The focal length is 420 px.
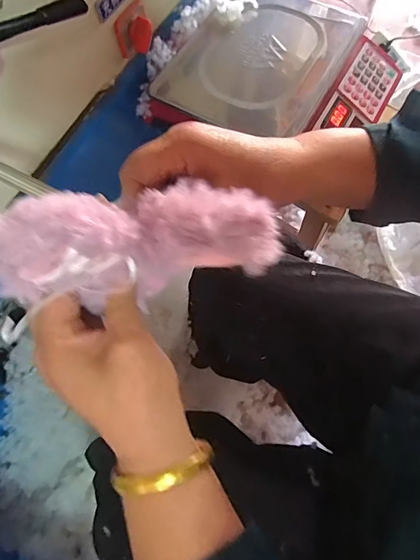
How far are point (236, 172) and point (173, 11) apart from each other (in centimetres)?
51.4

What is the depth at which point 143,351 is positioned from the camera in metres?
0.261

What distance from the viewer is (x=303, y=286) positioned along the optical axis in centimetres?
46.8

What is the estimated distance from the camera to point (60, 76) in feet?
1.631

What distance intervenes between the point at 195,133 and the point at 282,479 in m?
0.388

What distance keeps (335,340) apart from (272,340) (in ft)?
0.216

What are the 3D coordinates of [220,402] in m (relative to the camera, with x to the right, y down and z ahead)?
(0.021, 0.221, 0.825)

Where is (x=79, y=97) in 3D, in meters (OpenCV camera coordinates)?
(-0.170, -0.239, 0.537)

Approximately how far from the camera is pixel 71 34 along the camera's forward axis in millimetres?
468

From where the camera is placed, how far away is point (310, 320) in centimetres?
45.5

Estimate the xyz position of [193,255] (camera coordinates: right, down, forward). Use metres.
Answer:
(-0.008, -0.013, 0.215)

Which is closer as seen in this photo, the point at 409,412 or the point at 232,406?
the point at 409,412

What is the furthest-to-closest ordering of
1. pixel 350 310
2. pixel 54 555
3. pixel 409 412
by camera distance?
1. pixel 54 555
2. pixel 350 310
3. pixel 409 412

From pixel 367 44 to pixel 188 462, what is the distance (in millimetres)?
667

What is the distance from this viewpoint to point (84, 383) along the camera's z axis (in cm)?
25.9

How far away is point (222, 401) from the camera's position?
831 mm

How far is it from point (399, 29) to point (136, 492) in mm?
1613

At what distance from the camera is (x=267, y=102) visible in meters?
0.560

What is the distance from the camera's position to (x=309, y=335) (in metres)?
0.450

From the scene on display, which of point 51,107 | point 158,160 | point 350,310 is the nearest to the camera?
point 158,160

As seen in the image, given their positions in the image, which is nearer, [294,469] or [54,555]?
[294,469]

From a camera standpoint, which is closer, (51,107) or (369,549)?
(369,549)

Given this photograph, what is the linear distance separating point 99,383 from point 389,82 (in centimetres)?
64.7
